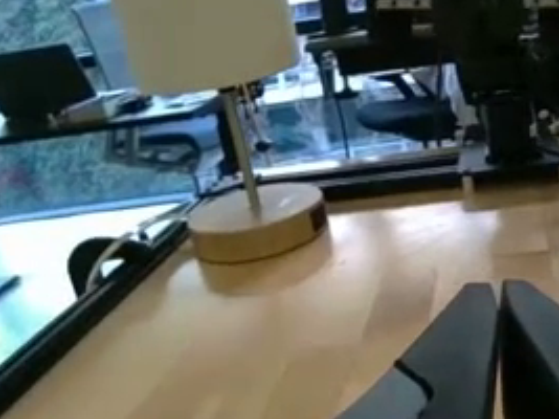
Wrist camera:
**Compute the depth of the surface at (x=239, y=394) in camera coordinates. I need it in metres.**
roughly 0.469 m

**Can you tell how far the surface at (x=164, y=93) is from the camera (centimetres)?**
roughly 65.9 cm

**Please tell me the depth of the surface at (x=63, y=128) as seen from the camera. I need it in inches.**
roughly 96.4 in

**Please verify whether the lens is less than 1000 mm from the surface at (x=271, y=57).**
yep

